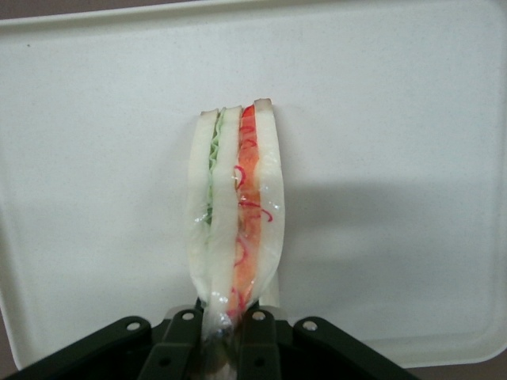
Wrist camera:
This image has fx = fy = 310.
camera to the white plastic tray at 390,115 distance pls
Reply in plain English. 0.207 m from the camera.
